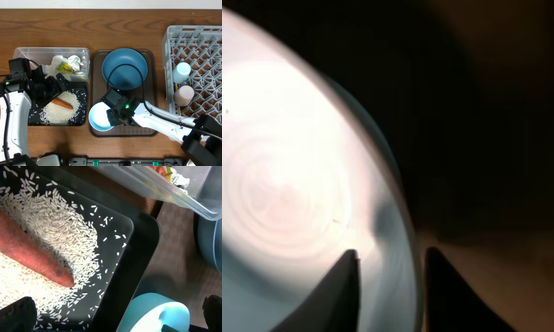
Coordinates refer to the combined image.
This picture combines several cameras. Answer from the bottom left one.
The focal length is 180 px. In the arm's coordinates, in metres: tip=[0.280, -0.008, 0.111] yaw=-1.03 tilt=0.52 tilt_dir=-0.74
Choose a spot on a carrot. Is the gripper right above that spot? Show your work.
Carrot: at (6, 233)
Where the gripper would land: (65, 244)
Error right in the image ≈ -0.050 m
Error up in the image ≈ 0.024 m
Image right, in the arm's axes = (cos(yaw), sin(yaw)) = (cos(-1.03), sin(-1.03)) = (0.515, -0.857)
Image up, in the arm's axes = (-sin(yaw), cos(yaw)) = (0.857, 0.515)
Move = error right × image right + error up × image up = -0.050 × (0.515, -0.857) + 0.024 × (0.857, 0.515) = (-0.005, 0.055) m
Target = tip + move = (0.280, -0.008) + (-0.005, 0.055) = (0.275, 0.047) m
Length of the move = √((-0.005)² + 0.055²) = 0.055 m
Lined up (within 0.02 m)? 0.055 ≥ 0.02, so no
